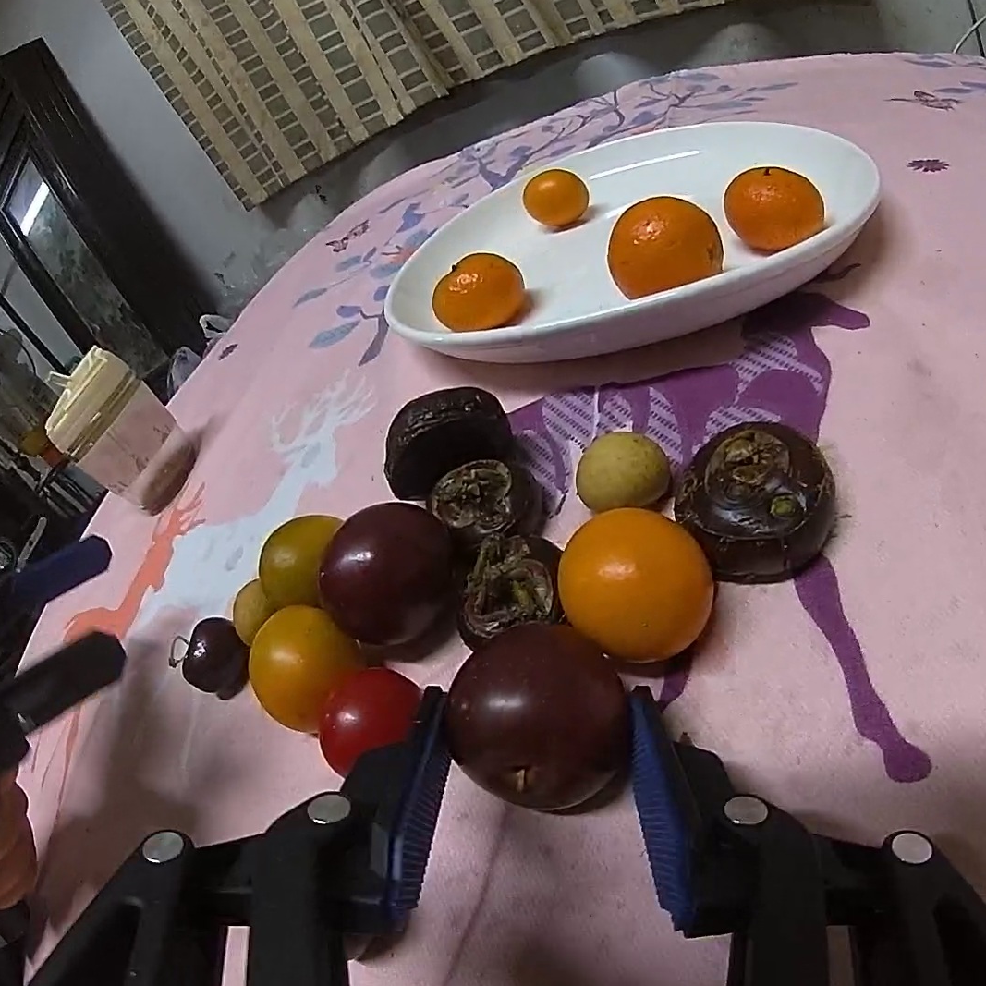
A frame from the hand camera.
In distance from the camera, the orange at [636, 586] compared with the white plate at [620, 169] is closer.
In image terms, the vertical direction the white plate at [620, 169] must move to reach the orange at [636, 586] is down.
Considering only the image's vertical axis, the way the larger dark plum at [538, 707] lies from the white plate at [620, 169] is down.
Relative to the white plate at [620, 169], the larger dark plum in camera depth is closer.
